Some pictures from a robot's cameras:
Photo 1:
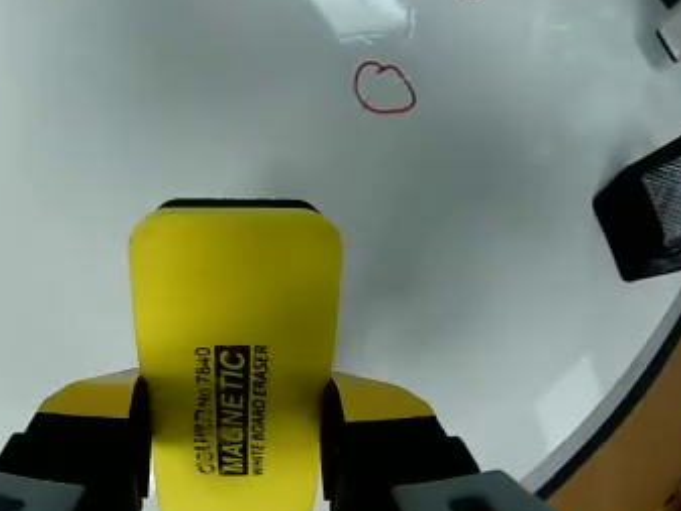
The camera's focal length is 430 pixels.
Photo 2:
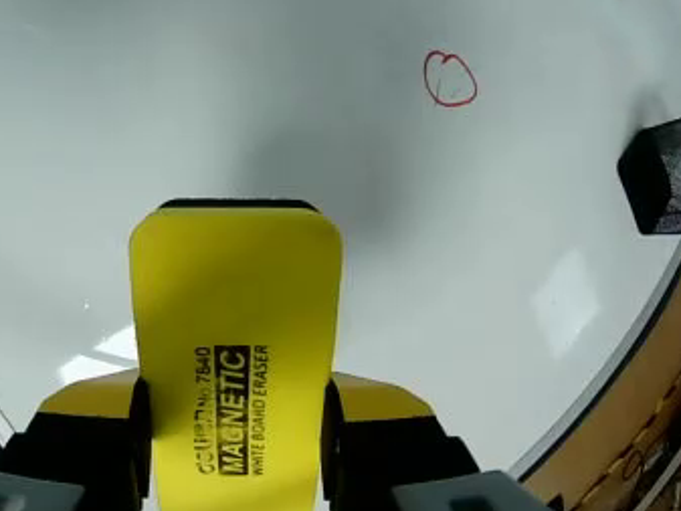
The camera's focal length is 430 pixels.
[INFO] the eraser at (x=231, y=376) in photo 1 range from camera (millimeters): 95
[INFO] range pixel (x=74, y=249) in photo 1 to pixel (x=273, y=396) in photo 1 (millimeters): 154
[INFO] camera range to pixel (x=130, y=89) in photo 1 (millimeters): 209
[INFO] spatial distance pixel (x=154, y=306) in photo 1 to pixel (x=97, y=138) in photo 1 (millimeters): 164
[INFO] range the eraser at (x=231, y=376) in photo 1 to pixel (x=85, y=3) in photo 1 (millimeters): 268
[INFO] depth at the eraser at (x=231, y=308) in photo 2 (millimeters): 92
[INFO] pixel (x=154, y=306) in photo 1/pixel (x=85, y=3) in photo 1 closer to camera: pixel (x=154, y=306) in photo 1
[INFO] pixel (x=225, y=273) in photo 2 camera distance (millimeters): 91
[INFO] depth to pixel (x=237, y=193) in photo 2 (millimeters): 215
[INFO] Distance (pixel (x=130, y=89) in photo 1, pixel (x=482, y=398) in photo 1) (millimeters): 272
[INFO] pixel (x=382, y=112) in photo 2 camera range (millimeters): 236
